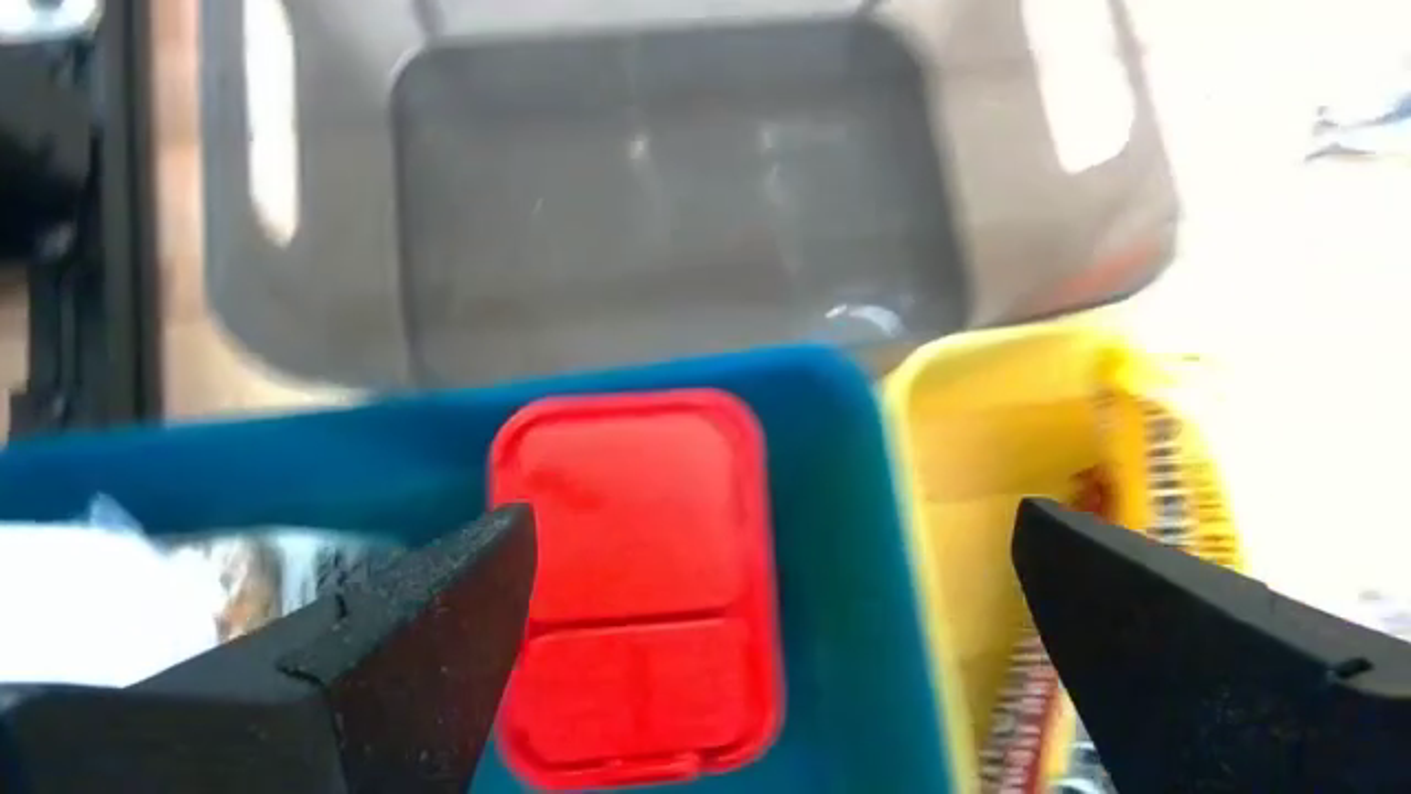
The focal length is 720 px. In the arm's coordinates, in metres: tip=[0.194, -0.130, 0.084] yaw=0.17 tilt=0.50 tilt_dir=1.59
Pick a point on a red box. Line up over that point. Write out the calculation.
Red box: at (642, 578)
Where the gripper would land: (757, 525)
Offset right in the image ≈ -0.022 m
Offset up in the image ≈ -0.008 m
Image right, in the arm's axes = (cos(yaw), sin(yaw)) = (cos(0.17), sin(0.17)) = (0.986, 0.169)
Image up, in the arm's axes = (-sin(yaw), cos(yaw)) = (-0.169, 0.986)
Move = offset right · image right + offset up · image up = -0.022 · (0.986, 0.169) + (-0.008) · (-0.169, 0.986) = (-0.020, -0.012) m
New position = tip + move = (0.194, -0.130) + (-0.020, -0.012) = (0.174, -0.142) m
Distance to move = √((-0.020)² + (-0.012)²) = 0.023 m
Already lined up (within 0.02 m)? 0.023 ≥ 0.02, so no
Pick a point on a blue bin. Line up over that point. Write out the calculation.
Blue bin: at (849, 420)
Where the gripper would land: (757, 525)
Offset right in the image ≈ 0.024 m
Offset up in the image ≈ 0.023 m
Image right, in the arm's axes = (cos(yaw), sin(yaw)) = (cos(0.17), sin(0.17)) = (0.986, 0.169)
Image up, in the arm's axes = (-sin(yaw), cos(yaw)) = (-0.169, 0.986)
Move = offset right · image right + offset up · image up = 0.024 · (0.986, 0.169) + 0.023 · (-0.169, 0.986) = (0.020, 0.027) m
New position = tip + move = (0.194, -0.130) + (0.020, 0.027) = (0.214, -0.103) m
Distance to move = √(0.020² + 0.027²) = 0.034 m
Already lined up (within 0.02 m)? 0.034 ≥ 0.02, so no
